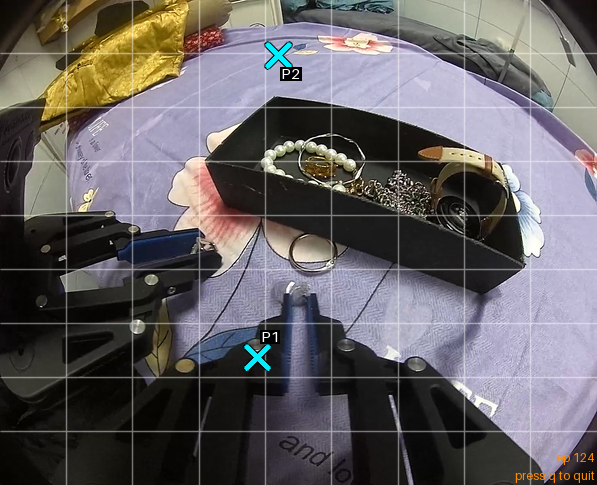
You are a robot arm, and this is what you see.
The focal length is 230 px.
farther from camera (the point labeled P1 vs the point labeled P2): point labeled P2
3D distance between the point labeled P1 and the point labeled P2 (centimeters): 47
